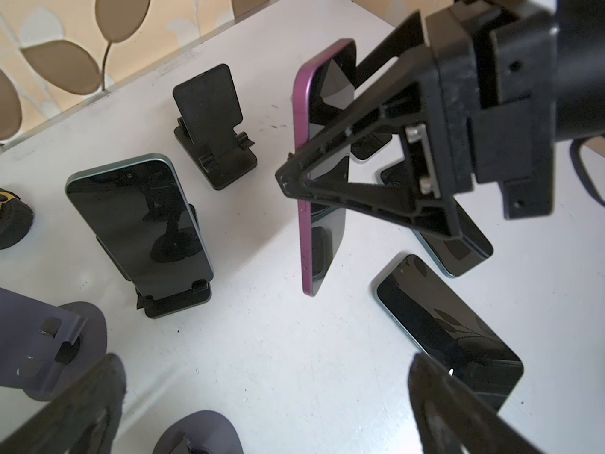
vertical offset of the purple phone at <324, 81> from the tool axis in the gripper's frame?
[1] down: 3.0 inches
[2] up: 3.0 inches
2
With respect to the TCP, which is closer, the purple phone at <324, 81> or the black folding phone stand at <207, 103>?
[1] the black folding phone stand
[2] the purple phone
2
